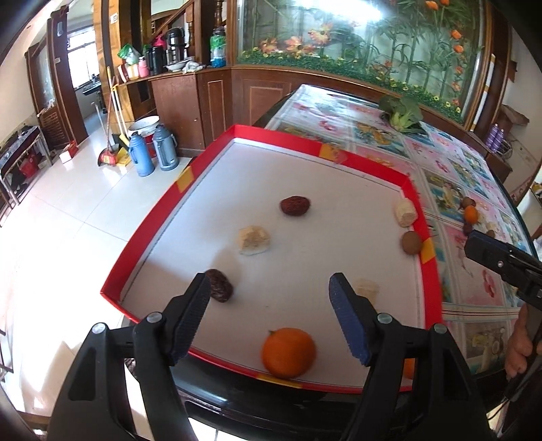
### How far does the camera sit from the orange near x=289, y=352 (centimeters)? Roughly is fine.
The camera is 10cm from the orange near x=289, y=352.

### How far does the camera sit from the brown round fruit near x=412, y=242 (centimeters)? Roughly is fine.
The camera is 17cm from the brown round fruit near x=412, y=242.

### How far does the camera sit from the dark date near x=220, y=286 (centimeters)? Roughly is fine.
The camera is 13cm from the dark date near x=220, y=286.

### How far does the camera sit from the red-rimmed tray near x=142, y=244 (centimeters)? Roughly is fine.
The camera is 15cm from the red-rimmed tray near x=142, y=244.

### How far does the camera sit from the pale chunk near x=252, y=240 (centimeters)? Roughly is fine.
The camera is 16cm from the pale chunk near x=252, y=240.

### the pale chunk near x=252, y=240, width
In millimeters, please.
Around 24mm across.

